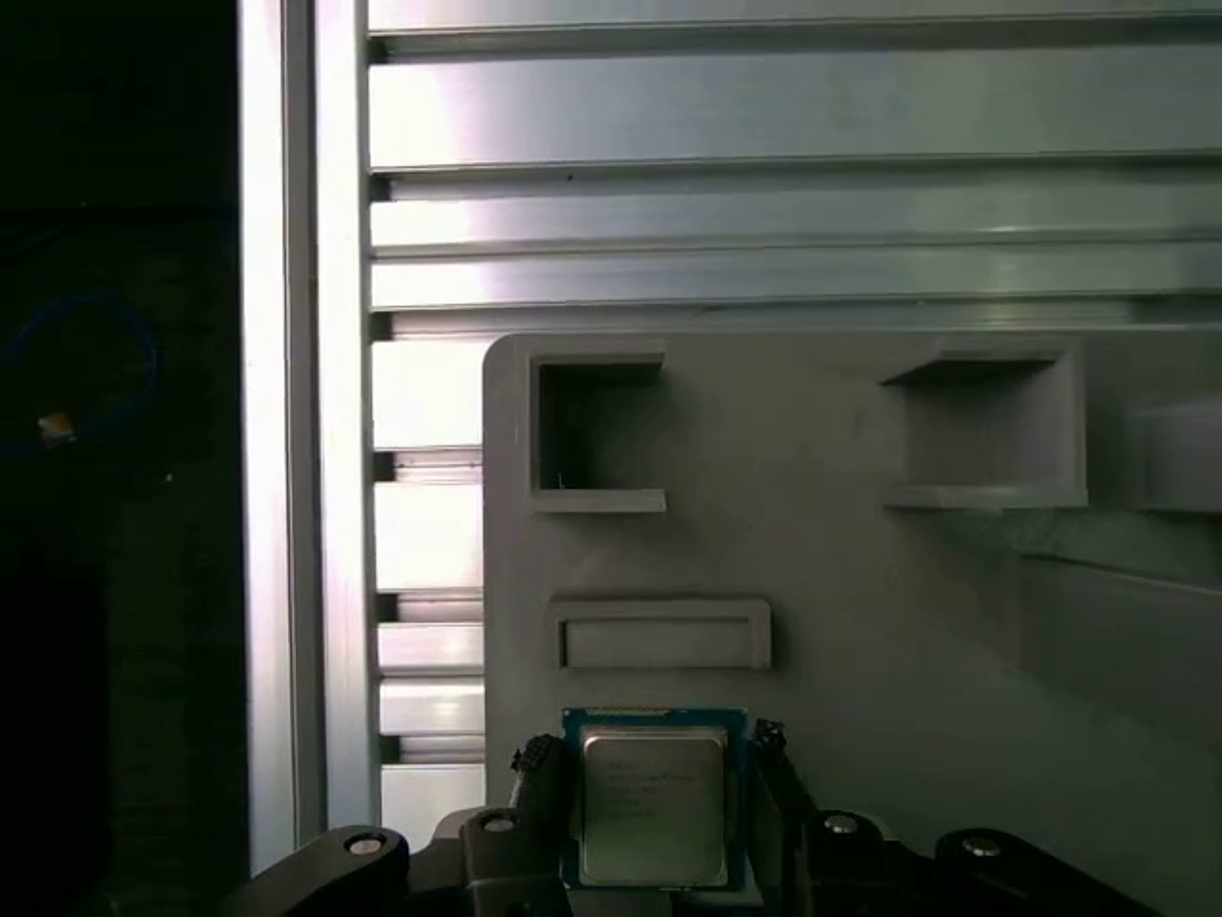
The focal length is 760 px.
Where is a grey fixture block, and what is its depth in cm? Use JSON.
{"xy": [634, 631], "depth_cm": 19.7}
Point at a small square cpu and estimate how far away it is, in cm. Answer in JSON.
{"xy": [659, 797], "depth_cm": 15.0}
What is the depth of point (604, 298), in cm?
21.6
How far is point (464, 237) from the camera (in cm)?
21.6
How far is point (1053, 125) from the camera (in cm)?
21.3
